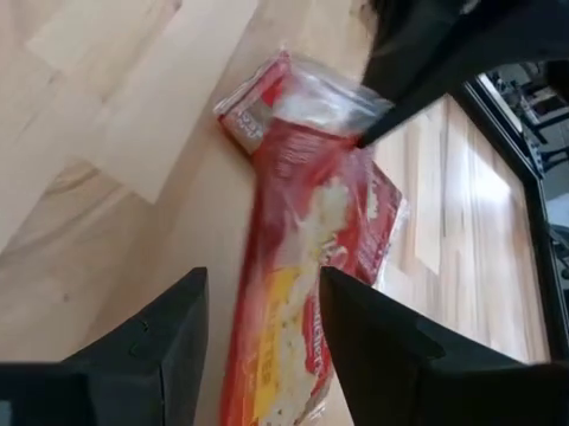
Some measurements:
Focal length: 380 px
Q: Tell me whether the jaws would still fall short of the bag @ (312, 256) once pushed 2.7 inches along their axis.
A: No.
